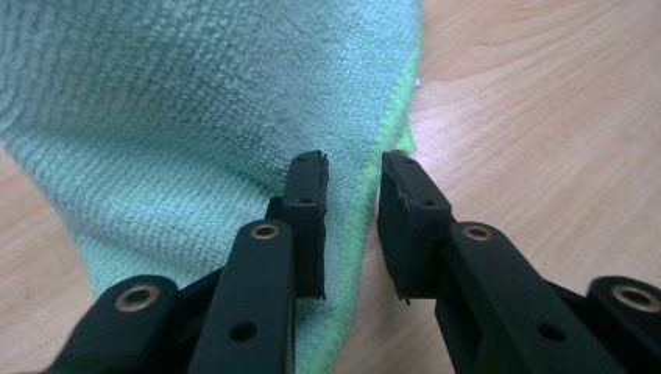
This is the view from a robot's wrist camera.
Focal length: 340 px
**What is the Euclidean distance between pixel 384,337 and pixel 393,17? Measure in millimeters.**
113

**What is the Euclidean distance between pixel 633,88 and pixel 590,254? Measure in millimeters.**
79

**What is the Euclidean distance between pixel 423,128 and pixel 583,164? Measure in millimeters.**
60

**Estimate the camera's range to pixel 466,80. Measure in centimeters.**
13.5

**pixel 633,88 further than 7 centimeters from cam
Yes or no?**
Yes

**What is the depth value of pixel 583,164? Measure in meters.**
0.123

